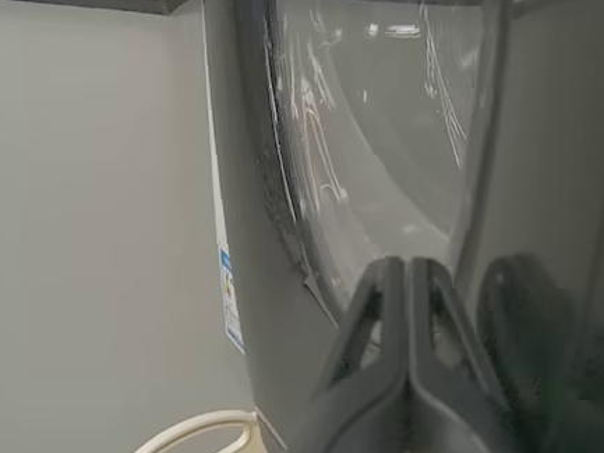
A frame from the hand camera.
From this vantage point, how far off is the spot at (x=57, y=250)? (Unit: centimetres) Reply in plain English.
The camera sees the spot at (x=57, y=250) at a depth of 83.1 centimeters.
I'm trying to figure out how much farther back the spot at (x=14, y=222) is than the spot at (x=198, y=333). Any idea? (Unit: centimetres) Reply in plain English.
The depth of the spot at (x=14, y=222) exceeds that of the spot at (x=198, y=333) by 14.0 centimeters.
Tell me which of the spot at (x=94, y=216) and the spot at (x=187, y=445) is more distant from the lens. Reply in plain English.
Between the spot at (x=187, y=445) and the spot at (x=94, y=216), the one that lies farther from the camera is the spot at (x=94, y=216).
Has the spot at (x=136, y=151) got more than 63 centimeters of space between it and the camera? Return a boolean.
True
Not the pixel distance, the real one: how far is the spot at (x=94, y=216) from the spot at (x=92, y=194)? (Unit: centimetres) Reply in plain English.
The actual distance between the spot at (x=94, y=216) and the spot at (x=92, y=194) is close to 5.2 centimeters.
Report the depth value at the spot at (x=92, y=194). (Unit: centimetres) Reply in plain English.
The spot at (x=92, y=194) lies at roughly 92.4 centimeters from the camera.
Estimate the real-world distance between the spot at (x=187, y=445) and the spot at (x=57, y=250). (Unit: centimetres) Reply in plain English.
The real-world distance between the spot at (x=187, y=445) and the spot at (x=57, y=250) is approximately 43.3 centimeters.
